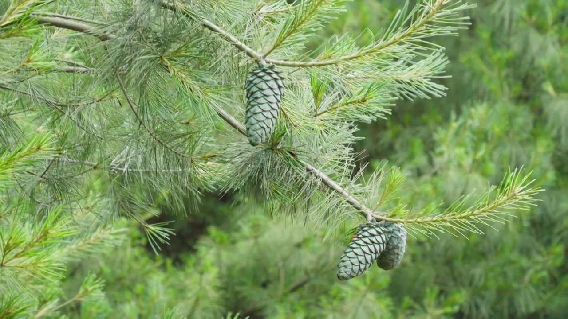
Q: How long is it, the small pine cone at (262,102)?
[A] 0.5 ft
[B] 1.1 ft
[C] 0.4 ft
[D] 0.8 ft
A: C
Q: How long is it, the pine sprig at (471,208)?
[A] 0.9 ft
[B] 0.6 ft
A: A
Q: What's the spatial distance between the pine sprig at (471,208) and the small pine cone at (262,102)?
[A] 0.7 ft
[B] 0.4 ft
[C] 2.2 ft
[D] 1.2 ft
A: D
